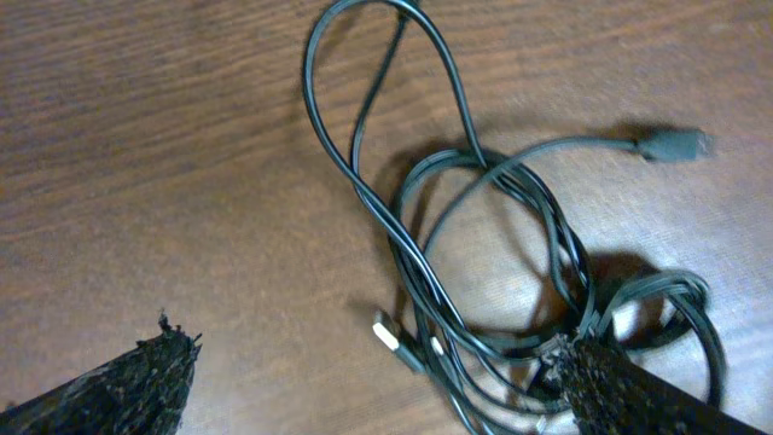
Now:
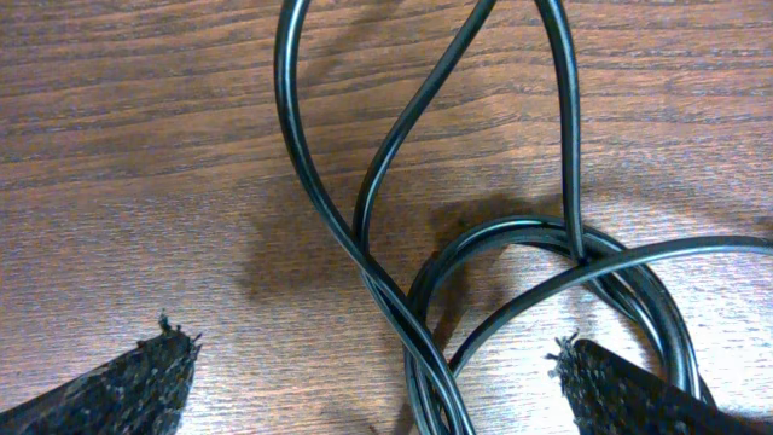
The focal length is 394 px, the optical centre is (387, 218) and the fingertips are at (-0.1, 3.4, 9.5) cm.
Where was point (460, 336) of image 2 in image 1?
[424, 234]
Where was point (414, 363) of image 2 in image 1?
[400, 254]
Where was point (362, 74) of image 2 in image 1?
[333, 79]
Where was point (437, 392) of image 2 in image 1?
[418, 268]
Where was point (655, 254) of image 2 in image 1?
[527, 158]
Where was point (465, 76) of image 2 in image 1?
[397, 70]
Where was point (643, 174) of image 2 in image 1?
[514, 113]
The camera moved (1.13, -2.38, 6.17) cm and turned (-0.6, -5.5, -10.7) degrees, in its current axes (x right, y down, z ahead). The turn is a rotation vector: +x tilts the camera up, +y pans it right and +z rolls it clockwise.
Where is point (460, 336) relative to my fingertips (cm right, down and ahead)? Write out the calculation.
In image 1: (424, 234)
Lens distortion: small
With the camera's turn undone = (424, 234) rotated by (0.6, 5.5, 10.7) degrees = (459, 240)
Disparity in y = 240 − 336 = -96 px
Pixels from centre = 240 − 218 = 22 px
Depth = (focal length × move down − pixels from centre × move ahead) ÷ disparity = (394 × (-2.38) − 22 × 6.17) ÷ (-96) = (-937.72 − 135.74) ÷ (-96) = -1073.46 ÷ (-96) = 11.2 cm
Right of the camera = (x − centre x) × depth ÷ focal length = (460 − 387) × 11.2 ÷ 394 = 2.1 cm
Down from the camera = (y − centre y) × depth ÷ focal length = (336 − 218) × 11.2 ÷ 394 = 3.4 cm
From the fingertips = (right, down, depth) − fingertips = (2.1, 3.4, 11.2) − (-0.1, 3.4, 9.5) = (2.2, 0.0, 1.7) cm
Between the fingers? maybe
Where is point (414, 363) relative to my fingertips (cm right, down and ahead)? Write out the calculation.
In image 1: (400, 254)
Lens distortion: small
With the camera's turn undone = (400, 254) rotated by (0.6, 5.5, 10.7) degrees = (431, 255)
Disparity in y = 255 − 363 = -108 px
Pixels from centre = 255 − 218 = 37 px
Depth = (focal length × move down − pixels from centre × move ahead) ÷ disparity = (394 × (-2.38) − 37 × 6.17) ÷ (-108) = (-937.72 − 228.29) ÷ (-108) = -1166.01 ÷ (-108) = 10.8 cm
Right of the camera = (x − centre x) × depth ÷ focal length = (414 − 387) × 10.8 ÷ 394 = 0.7 cm
Down from the camera = (y − centre y) × depth ÷ focal length = (363 − 218) × 10.8 ÷ 394 = 4.0 cm
From the fingertips = (right, down, depth) − fingertips = (0.7, 4.0, 10.8) − (-0.1, 3.4, 9.5) = (0.8, 0.6, 1.3) cm
Between the fingers? maybe
